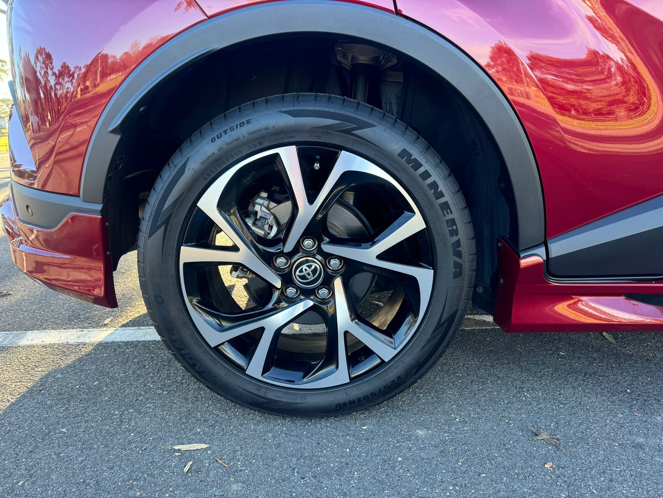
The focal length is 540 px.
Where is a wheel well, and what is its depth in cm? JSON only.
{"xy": [320, 77], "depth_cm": 122.8}
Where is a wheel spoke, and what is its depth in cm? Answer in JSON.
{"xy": [252, 322], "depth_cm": 112.6}
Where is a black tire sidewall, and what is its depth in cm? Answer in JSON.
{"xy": [308, 131], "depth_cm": 104.1}
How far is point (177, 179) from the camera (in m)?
1.053
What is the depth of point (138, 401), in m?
1.224
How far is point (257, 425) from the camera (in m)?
1.149
